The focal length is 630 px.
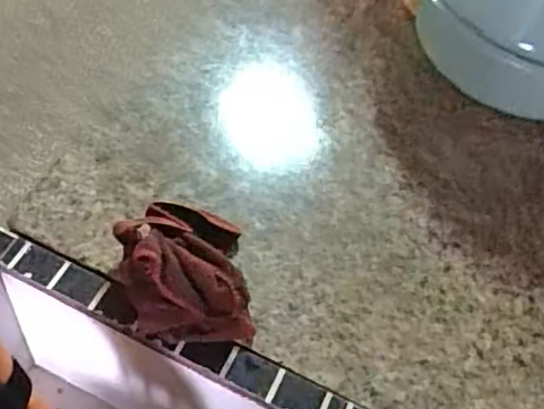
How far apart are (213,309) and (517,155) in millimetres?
377

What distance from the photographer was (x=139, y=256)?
0.476 meters

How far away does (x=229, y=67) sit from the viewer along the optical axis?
2.310 ft

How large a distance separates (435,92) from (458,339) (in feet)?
0.934

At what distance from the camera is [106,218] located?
0.562 metres

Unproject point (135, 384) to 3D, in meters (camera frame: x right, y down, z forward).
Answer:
(-0.131, 0.172, 0.583)

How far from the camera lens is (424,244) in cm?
60.4

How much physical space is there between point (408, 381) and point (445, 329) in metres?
0.061

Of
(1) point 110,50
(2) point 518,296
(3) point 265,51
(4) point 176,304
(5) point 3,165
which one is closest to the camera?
(4) point 176,304

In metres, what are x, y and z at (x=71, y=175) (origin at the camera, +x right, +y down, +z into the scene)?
(-0.189, -0.028, 0.586)

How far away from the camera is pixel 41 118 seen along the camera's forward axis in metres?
1.630

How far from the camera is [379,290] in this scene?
1.845 feet

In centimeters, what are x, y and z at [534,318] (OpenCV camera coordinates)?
(22.4, 10.0, 57.4)

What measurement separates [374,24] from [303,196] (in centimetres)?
27.0

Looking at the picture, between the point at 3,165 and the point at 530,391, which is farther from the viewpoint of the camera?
the point at 3,165

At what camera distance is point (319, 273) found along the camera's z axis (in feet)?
1.856

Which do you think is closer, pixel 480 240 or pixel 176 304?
pixel 176 304

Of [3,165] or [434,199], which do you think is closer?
[434,199]

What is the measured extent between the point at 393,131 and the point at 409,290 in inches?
7.16

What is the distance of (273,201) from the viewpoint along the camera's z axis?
0.612 meters

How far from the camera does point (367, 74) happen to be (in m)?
0.728

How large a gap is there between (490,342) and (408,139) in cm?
22.1

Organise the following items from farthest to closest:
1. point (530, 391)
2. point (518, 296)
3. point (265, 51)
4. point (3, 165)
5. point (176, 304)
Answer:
point (3, 165) > point (265, 51) > point (518, 296) > point (530, 391) > point (176, 304)
